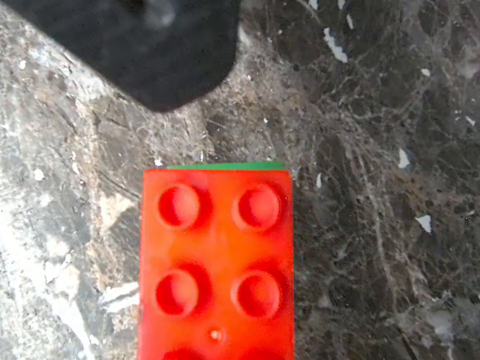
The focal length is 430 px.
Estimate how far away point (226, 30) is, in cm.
6.1
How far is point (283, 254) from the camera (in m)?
0.08
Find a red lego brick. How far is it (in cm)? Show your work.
Location: (214, 340)
Edge pixels: (138, 343), (293, 345)
Apparent size = √((293 − 138)² + (345 − 343)²) = 155 px
True size ≈ 2.7 cm
Depth = focal length × true size / apparent size = 430 × 2.7 / 155 = 7.5 cm
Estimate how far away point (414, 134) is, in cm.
19.6
